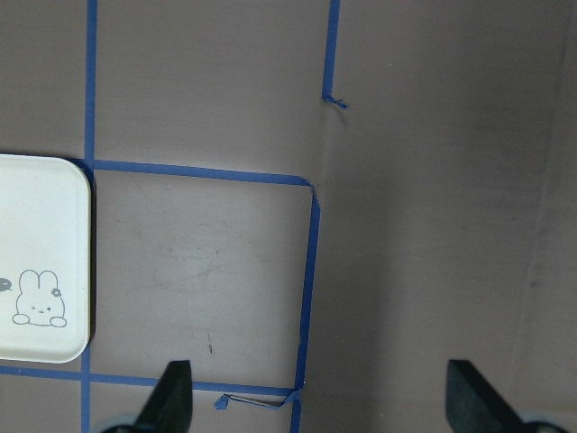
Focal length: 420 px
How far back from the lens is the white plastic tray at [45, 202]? 44.1 cm
